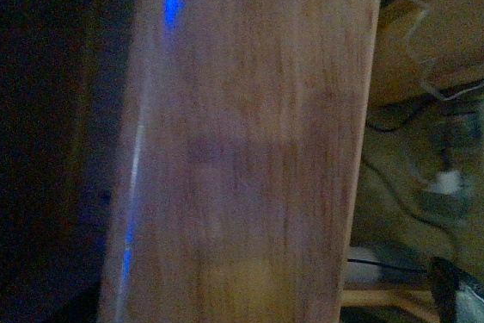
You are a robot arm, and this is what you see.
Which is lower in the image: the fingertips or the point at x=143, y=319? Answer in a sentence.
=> In the image, the point at x=143, y=319 appears lower than the fingertips.
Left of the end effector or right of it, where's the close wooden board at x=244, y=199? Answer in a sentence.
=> For alignment with the close wooden board at x=244, y=199, the direction of travel is left.
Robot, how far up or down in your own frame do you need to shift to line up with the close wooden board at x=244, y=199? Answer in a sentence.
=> The vertical component of the close wooden board at x=244, y=199's offset from the gripper axis, in the wrist image, is 0.035 m up.
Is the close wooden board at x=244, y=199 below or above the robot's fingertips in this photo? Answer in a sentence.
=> The close wooden board at x=244, y=199 appears above the robot's fingertips in the photo.
